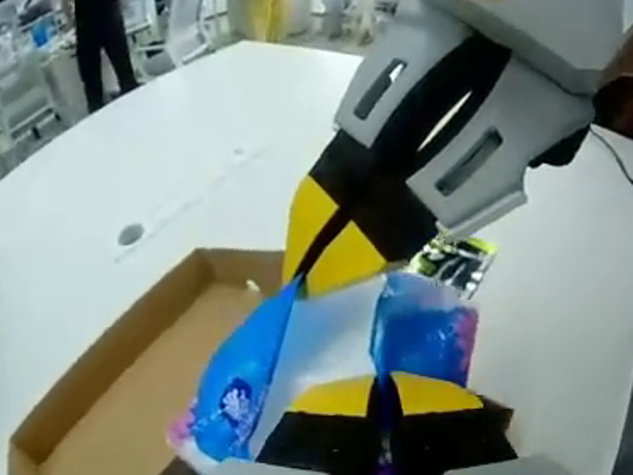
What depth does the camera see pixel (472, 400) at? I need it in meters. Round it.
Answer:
Approximately 0.08 m
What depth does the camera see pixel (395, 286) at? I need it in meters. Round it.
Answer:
Approximately 0.14 m
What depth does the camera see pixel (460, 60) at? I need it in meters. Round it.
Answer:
Approximately 0.10 m
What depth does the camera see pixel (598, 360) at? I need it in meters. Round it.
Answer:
Approximately 0.25 m
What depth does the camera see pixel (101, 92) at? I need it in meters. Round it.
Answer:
Approximately 2.22 m
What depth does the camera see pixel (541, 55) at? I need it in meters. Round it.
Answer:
Approximately 0.07 m
